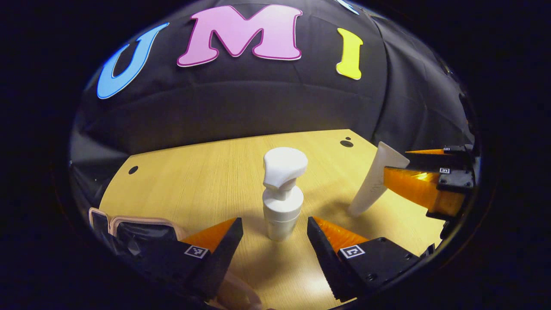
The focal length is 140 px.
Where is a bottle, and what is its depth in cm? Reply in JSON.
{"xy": [286, 160], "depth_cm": 10.2}
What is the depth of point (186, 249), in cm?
6.0
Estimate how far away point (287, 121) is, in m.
0.488
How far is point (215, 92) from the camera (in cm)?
33.0
